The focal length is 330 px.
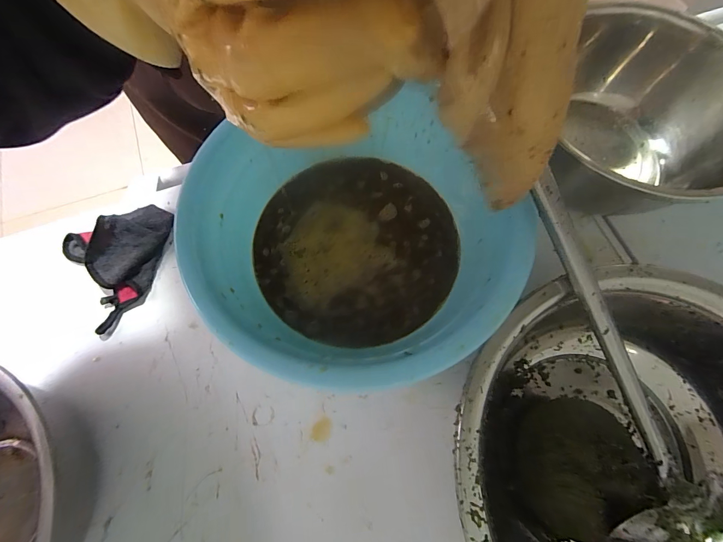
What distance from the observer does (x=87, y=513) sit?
340mm

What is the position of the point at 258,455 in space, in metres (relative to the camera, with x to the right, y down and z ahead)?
(-0.114, 0.202, 0.366)

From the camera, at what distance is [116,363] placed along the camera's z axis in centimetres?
39.8

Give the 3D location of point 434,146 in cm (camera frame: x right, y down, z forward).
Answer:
(9.0, -15.4, 41.1)

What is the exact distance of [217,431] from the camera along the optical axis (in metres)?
0.38

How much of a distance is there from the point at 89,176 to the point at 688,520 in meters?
1.99

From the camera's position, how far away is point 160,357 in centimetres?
40.3

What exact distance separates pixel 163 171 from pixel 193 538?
1621 mm

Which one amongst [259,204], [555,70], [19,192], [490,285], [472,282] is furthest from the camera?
[19,192]

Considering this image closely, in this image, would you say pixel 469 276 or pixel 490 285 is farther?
pixel 469 276

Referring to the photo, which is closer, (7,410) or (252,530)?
(252,530)

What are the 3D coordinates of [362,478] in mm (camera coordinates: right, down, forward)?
(1, 221, 356)

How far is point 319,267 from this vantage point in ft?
1.35

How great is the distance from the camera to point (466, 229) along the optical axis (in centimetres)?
40.5

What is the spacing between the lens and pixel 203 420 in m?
0.38

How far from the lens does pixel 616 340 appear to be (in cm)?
28.3

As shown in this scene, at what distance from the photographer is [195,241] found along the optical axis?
1.065 ft

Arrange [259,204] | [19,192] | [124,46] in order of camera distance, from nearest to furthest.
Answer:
[124,46]
[259,204]
[19,192]

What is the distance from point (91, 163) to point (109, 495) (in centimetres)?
163.0

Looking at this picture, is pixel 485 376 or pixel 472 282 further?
pixel 472 282

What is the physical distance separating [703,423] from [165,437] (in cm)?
58.5

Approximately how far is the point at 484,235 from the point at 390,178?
153 millimetres

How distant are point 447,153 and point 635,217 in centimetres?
27.7
